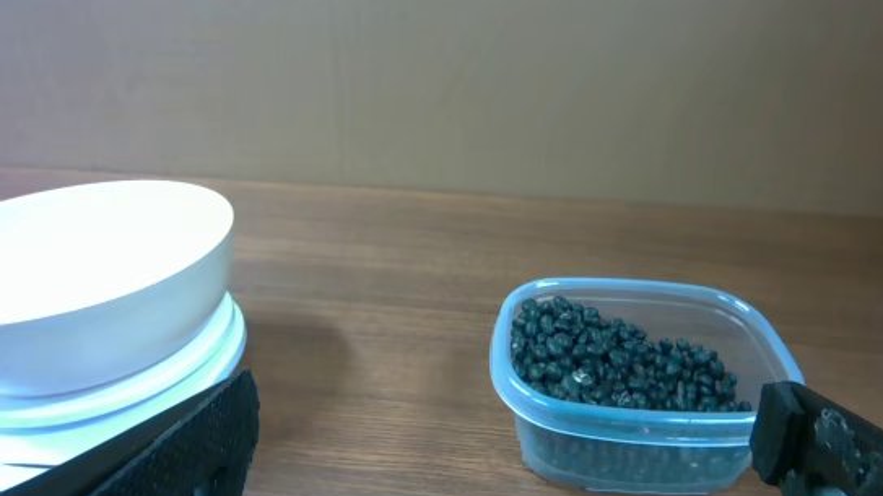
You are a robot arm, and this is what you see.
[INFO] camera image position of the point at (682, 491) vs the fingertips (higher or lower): lower
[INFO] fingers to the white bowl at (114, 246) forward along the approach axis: 25 centimeters
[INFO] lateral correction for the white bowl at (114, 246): left
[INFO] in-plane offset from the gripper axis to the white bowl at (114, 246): left: 28 centimeters / down: 10 centimeters
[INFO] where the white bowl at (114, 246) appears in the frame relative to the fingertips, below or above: above
